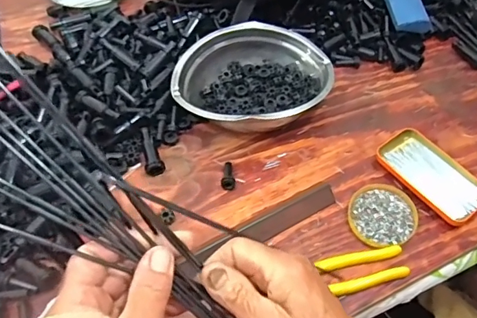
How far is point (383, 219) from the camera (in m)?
0.558
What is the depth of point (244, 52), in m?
0.625
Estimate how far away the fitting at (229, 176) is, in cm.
58.7
